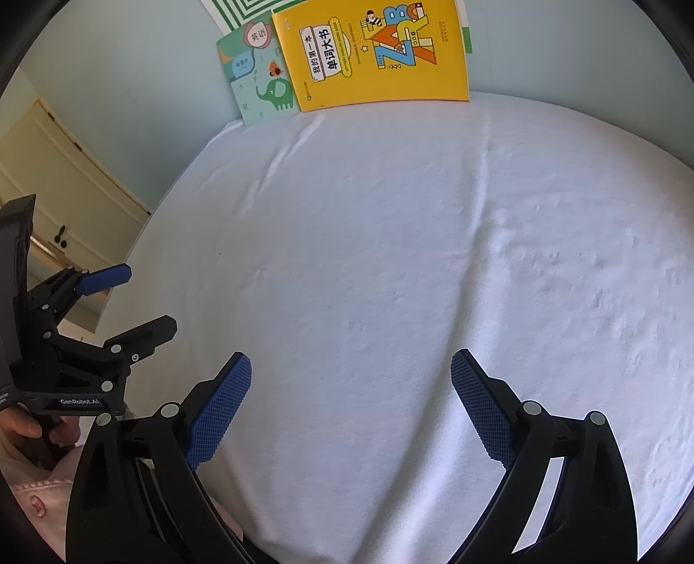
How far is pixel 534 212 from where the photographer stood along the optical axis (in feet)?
0.710

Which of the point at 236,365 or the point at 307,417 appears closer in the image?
the point at 236,365

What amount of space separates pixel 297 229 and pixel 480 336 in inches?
8.87

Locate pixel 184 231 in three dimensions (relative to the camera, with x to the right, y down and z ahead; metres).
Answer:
(-0.299, -0.095, 0.406)

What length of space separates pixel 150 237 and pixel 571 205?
2.375 feet

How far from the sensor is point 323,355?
0.224 m

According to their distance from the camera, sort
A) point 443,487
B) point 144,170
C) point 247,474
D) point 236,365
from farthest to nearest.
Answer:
point 144,170
point 247,474
point 443,487
point 236,365

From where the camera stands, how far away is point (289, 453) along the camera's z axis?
19.1cm

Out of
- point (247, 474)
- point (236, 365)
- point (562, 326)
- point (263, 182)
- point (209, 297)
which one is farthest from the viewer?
point (263, 182)

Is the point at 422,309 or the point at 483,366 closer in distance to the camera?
the point at 483,366

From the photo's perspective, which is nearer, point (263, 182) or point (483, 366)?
point (483, 366)

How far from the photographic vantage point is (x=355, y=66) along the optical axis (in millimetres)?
351

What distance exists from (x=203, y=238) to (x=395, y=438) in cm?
37.6

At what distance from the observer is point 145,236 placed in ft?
1.562

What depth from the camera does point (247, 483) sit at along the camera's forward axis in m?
0.183

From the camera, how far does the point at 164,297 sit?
34.4 centimetres

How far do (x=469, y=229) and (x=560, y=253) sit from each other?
9.5cm

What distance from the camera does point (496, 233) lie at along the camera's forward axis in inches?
8.71

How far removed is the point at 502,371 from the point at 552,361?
0.045 m

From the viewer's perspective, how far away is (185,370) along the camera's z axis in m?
0.267

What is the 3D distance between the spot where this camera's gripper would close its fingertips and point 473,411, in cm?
6.4

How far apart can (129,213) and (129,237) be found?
223 millimetres

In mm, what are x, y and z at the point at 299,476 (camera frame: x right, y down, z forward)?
(-43, 161, 178)

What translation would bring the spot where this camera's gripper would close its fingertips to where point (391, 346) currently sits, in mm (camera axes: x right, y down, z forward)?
(31, 14, 80)

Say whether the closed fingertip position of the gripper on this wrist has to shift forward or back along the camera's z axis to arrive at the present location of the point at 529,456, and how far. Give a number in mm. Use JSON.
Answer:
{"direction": "back", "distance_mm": 82}

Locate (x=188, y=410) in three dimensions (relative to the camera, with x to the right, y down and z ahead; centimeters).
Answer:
(-5.2, 4.1, 6.8)

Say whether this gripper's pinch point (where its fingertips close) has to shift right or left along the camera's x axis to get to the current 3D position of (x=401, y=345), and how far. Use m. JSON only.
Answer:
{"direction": "right", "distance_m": 0.039}
